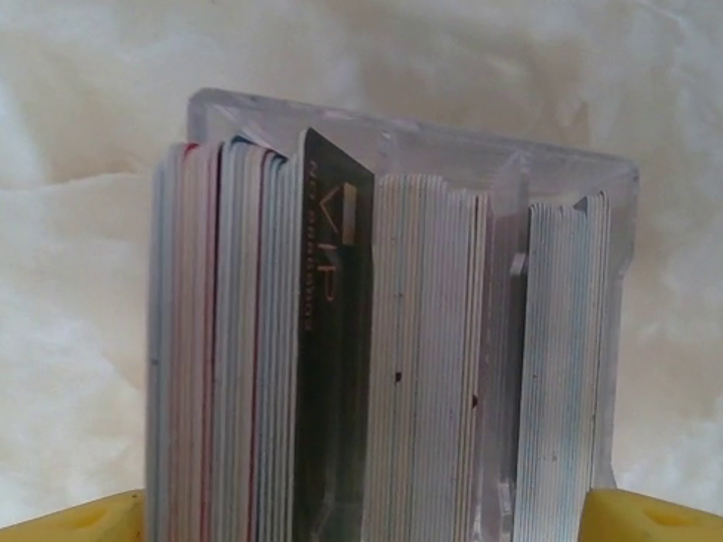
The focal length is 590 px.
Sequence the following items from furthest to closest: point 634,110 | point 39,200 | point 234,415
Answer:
point 634,110, point 39,200, point 234,415

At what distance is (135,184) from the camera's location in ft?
0.494

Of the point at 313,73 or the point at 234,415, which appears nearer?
the point at 234,415

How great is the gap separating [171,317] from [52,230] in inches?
3.48

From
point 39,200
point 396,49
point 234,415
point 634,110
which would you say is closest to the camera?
point 234,415

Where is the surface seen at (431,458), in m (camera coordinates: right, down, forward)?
(0.011, 0.030, 0.091)

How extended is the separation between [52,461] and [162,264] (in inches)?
3.96

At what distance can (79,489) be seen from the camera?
14.8 centimetres

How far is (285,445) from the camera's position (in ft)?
0.249

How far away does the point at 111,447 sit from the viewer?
150 millimetres

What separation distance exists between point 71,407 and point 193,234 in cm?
9.7

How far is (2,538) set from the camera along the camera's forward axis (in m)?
0.073

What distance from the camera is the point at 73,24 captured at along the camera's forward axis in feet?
0.480

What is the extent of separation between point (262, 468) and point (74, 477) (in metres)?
0.098

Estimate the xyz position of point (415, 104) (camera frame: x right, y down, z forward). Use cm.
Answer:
(1.6, -4.8, 16.9)

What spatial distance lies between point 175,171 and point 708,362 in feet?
0.641

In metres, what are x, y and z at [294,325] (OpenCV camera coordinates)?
(-0.009, 0.007, 0.076)

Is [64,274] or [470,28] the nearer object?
[64,274]

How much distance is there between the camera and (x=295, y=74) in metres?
0.160

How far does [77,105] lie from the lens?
14.7cm

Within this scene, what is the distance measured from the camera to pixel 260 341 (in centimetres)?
7.6

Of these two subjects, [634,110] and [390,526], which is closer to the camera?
[390,526]
